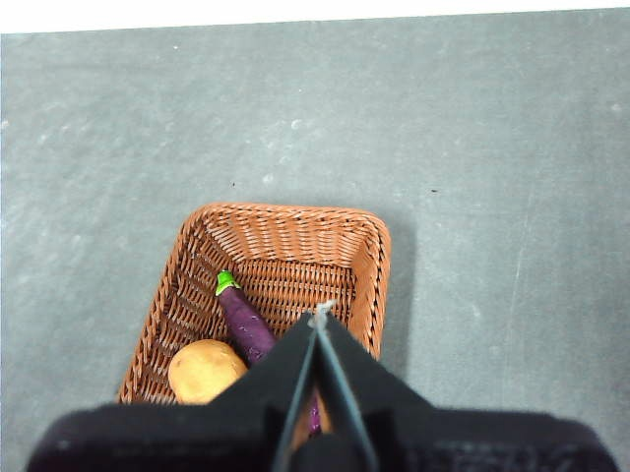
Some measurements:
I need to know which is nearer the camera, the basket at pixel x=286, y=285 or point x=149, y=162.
basket at pixel x=286, y=285
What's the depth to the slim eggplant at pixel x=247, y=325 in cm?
36.8
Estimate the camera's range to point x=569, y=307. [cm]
38.4
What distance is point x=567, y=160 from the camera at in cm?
45.2
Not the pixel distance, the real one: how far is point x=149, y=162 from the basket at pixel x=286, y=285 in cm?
25.0
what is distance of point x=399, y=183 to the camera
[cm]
47.2
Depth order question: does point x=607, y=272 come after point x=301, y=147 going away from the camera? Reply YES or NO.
NO
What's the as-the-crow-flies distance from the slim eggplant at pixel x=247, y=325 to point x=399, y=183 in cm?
22.0
